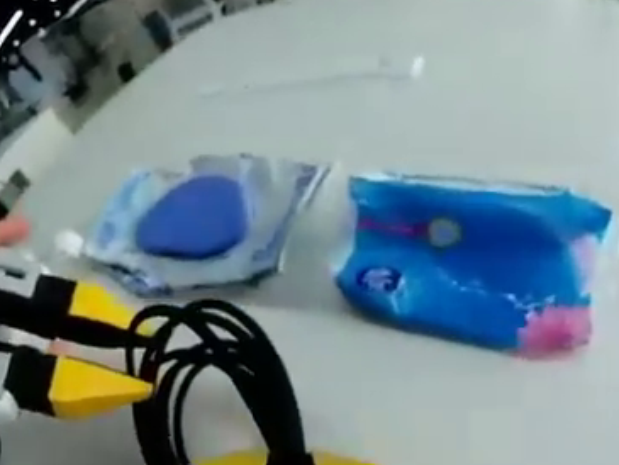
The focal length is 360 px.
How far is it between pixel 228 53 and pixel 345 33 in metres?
0.24

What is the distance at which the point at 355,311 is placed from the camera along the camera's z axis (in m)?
0.18

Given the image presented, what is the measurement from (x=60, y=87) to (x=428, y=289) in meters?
5.60

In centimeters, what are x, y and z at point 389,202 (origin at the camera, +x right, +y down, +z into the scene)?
(3.9, -1.5, 17.5)

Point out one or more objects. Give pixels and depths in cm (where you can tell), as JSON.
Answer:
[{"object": "thin clear strip", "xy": [314, 72]}, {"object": "cable", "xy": [246, 377]}, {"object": "blue wipes pack", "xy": [475, 258], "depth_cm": 16.5}]

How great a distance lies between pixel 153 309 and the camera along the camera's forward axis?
0.481 feet

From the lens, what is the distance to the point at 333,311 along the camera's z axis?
0.19m

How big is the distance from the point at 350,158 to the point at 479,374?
7.12 inches

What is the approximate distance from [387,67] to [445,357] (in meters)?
0.32

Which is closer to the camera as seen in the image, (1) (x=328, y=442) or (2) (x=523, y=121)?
(1) (x=328, y=442)

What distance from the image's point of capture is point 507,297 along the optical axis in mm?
148

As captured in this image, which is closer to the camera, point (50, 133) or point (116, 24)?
point (50, 133)

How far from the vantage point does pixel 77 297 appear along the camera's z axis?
0.465 feet

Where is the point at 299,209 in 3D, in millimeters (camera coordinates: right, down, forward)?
(-6, -14, 214)

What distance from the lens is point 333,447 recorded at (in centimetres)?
13.8

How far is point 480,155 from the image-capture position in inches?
9.12

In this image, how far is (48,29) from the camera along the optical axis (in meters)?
3.38

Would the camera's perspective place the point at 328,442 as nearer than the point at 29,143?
Yes
